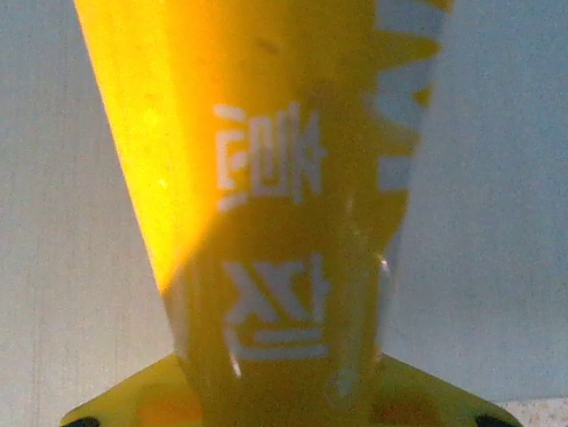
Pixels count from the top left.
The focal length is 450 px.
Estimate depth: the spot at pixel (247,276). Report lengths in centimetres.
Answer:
5.6
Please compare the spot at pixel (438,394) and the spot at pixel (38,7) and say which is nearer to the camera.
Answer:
spot at pixel (438,394)
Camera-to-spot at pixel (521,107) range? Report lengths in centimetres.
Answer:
14.4
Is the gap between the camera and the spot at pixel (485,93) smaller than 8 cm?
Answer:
No.
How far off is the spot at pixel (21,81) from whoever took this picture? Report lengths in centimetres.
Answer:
12.9
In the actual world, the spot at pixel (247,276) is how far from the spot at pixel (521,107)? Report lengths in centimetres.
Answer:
12.7
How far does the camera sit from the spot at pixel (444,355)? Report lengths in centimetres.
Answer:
13.2
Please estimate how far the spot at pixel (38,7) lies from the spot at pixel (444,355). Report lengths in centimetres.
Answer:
16.0
